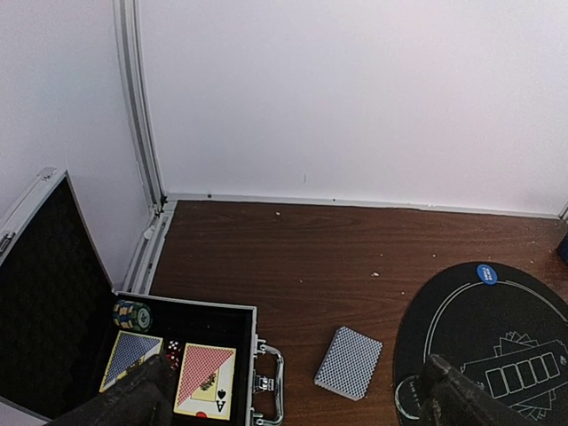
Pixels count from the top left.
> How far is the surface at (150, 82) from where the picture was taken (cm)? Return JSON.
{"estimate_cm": 44.6}
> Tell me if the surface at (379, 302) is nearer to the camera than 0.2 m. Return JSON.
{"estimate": false}
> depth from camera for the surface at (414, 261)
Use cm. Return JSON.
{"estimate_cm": 50.6}
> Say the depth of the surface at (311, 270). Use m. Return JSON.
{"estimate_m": 0.475}
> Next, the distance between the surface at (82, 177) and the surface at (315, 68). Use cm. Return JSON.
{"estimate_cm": 39.5}
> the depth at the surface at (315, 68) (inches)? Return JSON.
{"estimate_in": 17.8}
